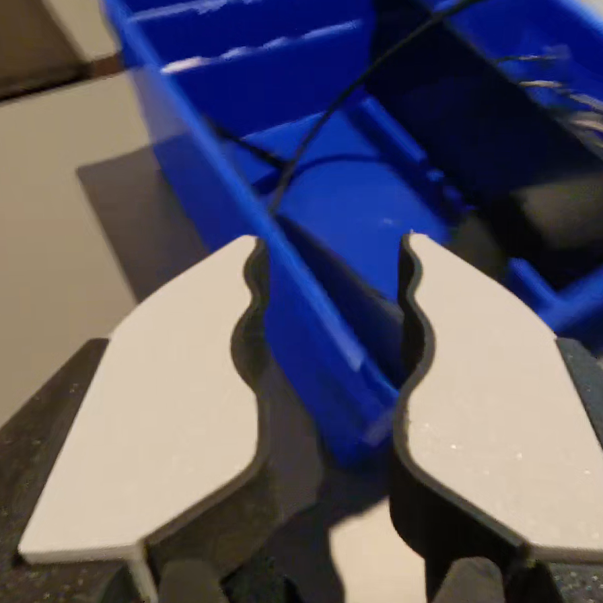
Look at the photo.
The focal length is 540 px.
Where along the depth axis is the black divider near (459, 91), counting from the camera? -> From the viewpoint of this photo, the black divider near (459, 91) is 0.261 m away.
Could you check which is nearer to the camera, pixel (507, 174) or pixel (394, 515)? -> Of pixel (394, 515) and pixel (507, 174), the one nearer the lens is pixel (394, 515).
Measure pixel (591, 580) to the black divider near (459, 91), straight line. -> The segment joining pixel (591, 580) and the black divider near (459, 91) has a length of 0.247 m.
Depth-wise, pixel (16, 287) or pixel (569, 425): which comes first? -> Between pixel (569, 425) and pixel (16, 287), the nearer to the camera turns out to be pixel (569, 425).
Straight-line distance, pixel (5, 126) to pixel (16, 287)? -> Between pixel (5, 126) and pixel (16, 287), the distance is 0.107 m.
